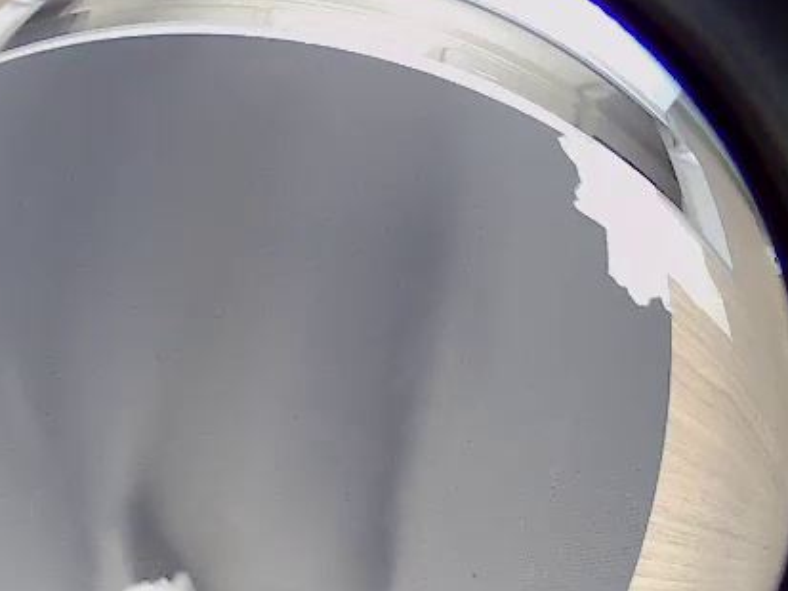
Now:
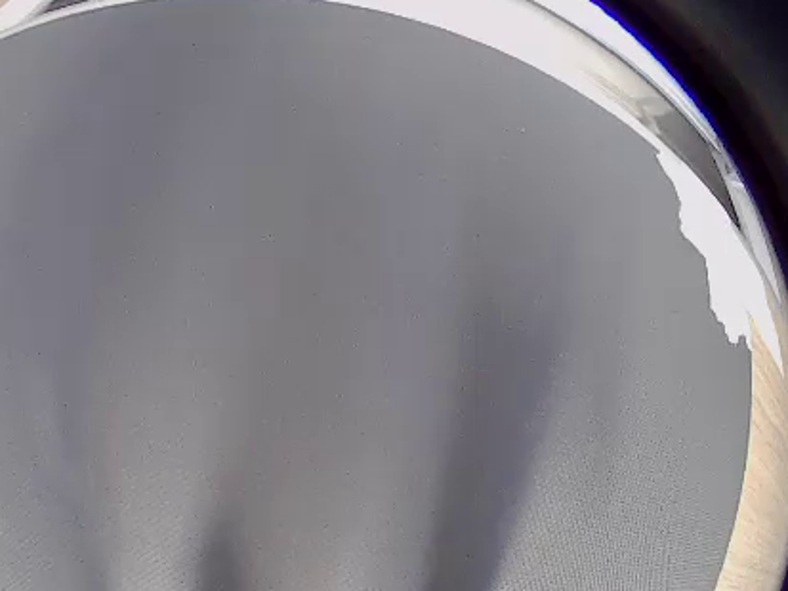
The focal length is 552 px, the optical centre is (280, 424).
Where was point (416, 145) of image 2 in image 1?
[302, 163]
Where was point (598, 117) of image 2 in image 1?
[490, 111]
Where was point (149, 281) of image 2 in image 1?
[93, 287]
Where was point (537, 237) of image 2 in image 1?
[405, 228]
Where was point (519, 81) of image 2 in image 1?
[409, 90]
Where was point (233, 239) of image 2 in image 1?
[155, 251]
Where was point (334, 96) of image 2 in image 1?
[237, 127]
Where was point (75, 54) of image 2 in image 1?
[33, 95]
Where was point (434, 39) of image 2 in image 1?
[332, 61]
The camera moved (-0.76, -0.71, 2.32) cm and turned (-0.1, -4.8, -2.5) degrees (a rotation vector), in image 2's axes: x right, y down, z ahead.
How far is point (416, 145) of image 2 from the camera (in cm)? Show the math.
Match in image 1: (302, 163)
Lens distortion: too large to triangulate
Depth by eye ≈ 7.5 cm
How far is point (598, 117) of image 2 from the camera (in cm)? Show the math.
Match in image 1: (490, 111)
Lens distortion: too large to triangulate
Depth by eye ≈ 7.2 cm
